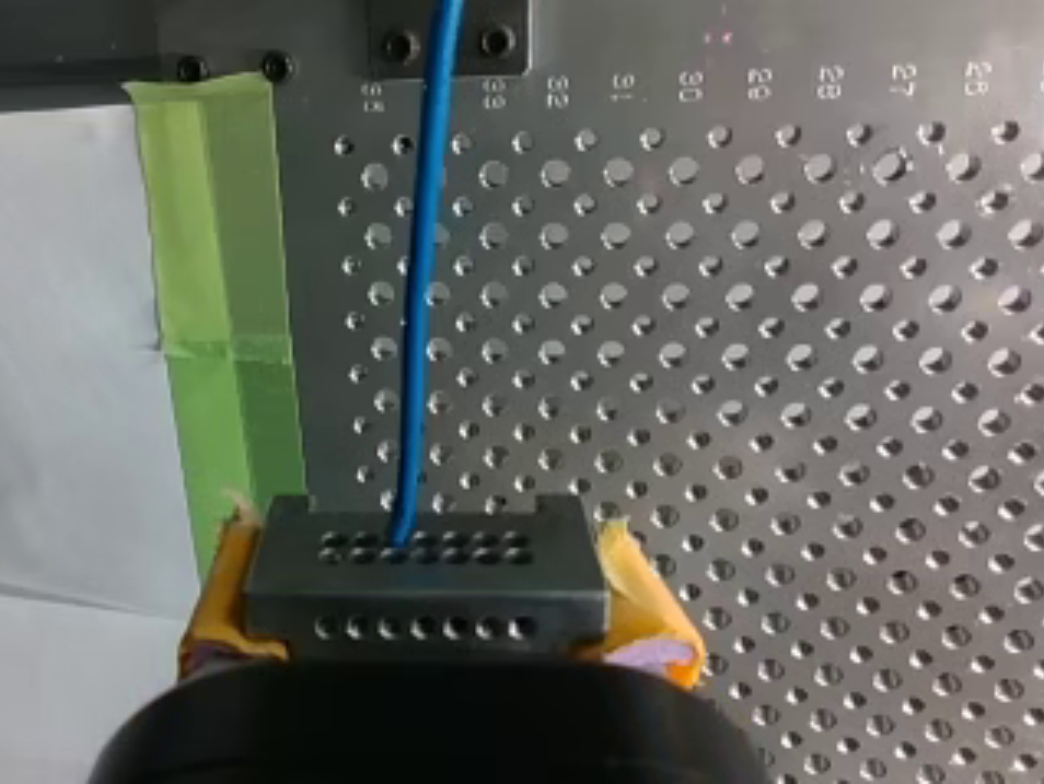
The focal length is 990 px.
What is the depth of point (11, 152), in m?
0.36
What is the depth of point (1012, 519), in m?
0.33
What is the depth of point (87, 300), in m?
0.37
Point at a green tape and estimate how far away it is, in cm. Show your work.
Location: (208, 136)
Endpoints: (200, 88), (255, 501)
Apparent size = √((255 − 200)² + (501 − 88)²) = 417 px
True size ≈ 15.4 cm
Distance from the camera = focal length × true size / apparent size = 990 × 15.4 / 417 = 36.6 cm
